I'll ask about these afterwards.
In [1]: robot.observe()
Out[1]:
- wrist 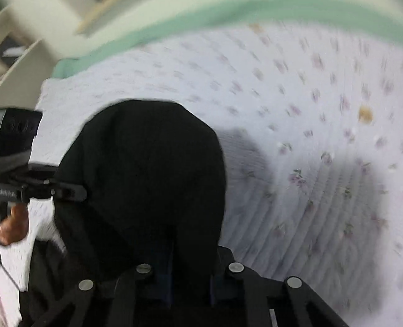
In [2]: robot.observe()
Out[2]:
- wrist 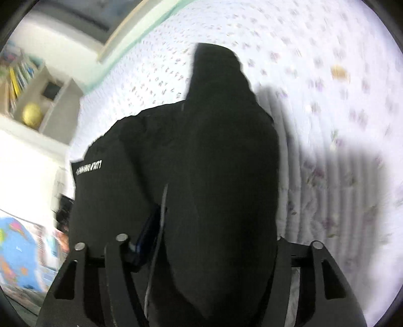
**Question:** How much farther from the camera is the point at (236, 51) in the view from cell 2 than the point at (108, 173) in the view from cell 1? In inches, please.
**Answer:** 4.5

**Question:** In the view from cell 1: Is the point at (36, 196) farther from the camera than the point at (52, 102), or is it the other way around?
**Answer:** point at (52, 102)

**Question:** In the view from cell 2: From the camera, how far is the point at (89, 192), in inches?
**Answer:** 5.1

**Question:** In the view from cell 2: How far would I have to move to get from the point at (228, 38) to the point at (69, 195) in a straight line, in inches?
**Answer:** 34.7

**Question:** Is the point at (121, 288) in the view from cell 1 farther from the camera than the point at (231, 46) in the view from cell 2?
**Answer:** no

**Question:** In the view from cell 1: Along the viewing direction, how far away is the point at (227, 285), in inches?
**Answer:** 2.8

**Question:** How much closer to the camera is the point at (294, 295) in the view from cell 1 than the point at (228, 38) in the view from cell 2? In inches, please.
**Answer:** 8.8

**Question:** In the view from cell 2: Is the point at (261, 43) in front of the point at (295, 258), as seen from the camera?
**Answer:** no

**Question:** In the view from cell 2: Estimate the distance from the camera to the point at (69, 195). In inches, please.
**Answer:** 21.3

